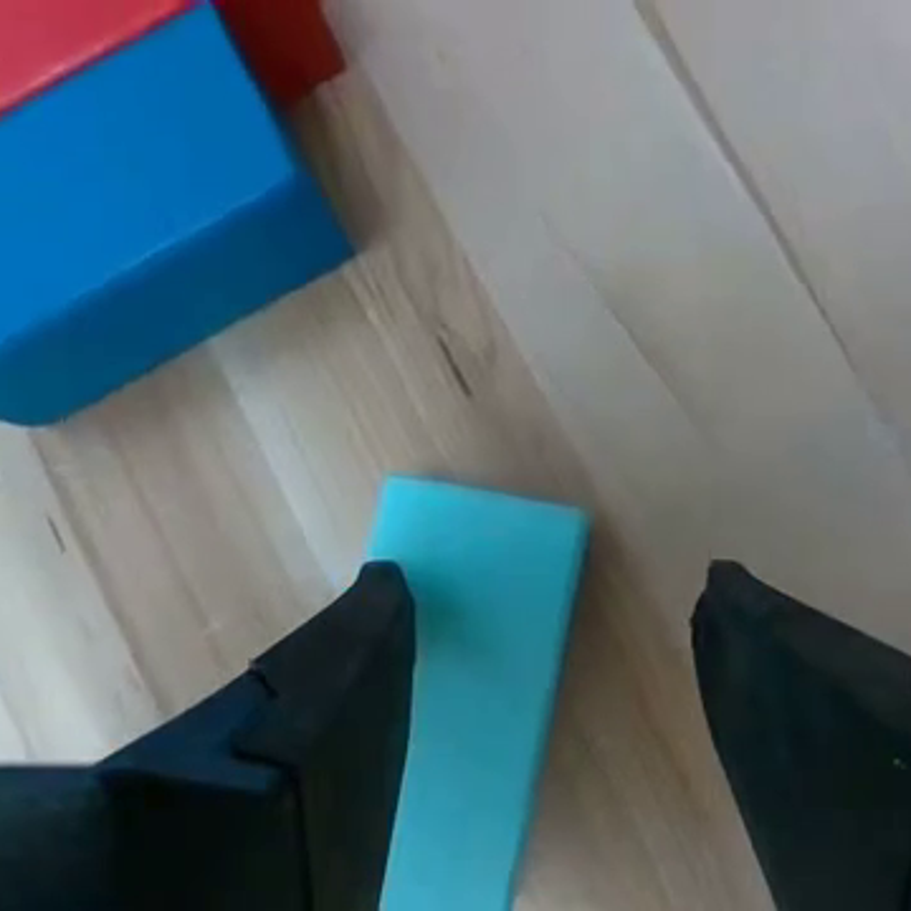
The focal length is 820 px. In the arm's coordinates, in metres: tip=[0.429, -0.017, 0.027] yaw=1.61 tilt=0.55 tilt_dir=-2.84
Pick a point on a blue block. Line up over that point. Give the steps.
Blue block: pixel (92, 213)
Spot straight below the gripper: (551, 607)
Gap right in the picture ≈ -0.056 m
Gap up in the picture ≈ 0.050 m
Picture right, in the arm's axes = (cos(yaw), sin(yaw)) = (cos(1.61), sin(1.61)) = (-0.039, 0.999)
Picture up, in the arm's axes = (-sin(yaw), cos(yaw)) = (-0.999, -0.039)
Move = gap right × picture right + gap up × picture up = -0.056 × (-0.039, 0.999) + 0.050 × (-0.999, -0.039) = (-0.048, -0.058) m
Target = tip + move = (0.429, -0.017) + (-0.048, -0.058) = (0.381, -0.075) m
Length of the move = √((-0.048)² + (-0.058)²) = 0.075 m
Lined up before the move (within 0.02 m)? 0.075 ≥ 0.02, so no
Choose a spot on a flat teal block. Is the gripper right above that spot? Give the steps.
Flat teal block: pixel (474, 661)
Spot straight below the gripper: (551, 607)
Gap right in the picture ≈ -0.010 m
Gap up in the picture ≈ -0.008 m
Picture right, in the arm's axes = (cos(yaw), sin(yaw)) = (cos(1.61), sin(1.61)) = (-0.039, 0.999)
Picture up, in the arm's axes = (-sin(yaw), cos(yaw)) = (-0.999, -0.039)
Move = gap right × picture right + gap up × picture up = -0.010 × (-0.039, 0.999) + (-0.008) × (-0.999, -0.039) = (0.008, -0.010) m
Target = tip + move = (0.429, -0.017) + (0.008, -0.010) = (0.437, -0.027) m
Length of the move = √(0.008² + (-0.010)²) = 0.013 m
Lined up (within 0.02 m)? 0.013 < 0.02, so yes
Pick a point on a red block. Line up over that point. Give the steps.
Red block: pixel (16, 54)
Spot straight below the gripper: (551, 607)
Gap right in the picture ≈ -0.068 m
Gap up in the picture ≈ 0.073 m
Picture right, in the arm's axes = (cos(yaw), sin(yaw)) = (cos(1.61), sin(1.61)) = (-0.039, 0.999)
Picture up, in the arm's axes = (-sin(yaw), cos(yaw)) = (-0.999, -0.039)
Move = gap right × picture right + gap up × picture up = -0.068 × (-0.039, 0.999) + 0.073 × (-0.999, -0.039) = (-0.070, -0.071) m
Target = tip + move = (0.429, -0.017) + (-0.070, -0.071) = (0.359, -0.088) m
Length of the move = √((-0.070)² + (-0.071)²) = 0.100 m
Lined up before the move (within 0.02 m)? 0.100 ≥ 0.02, so no
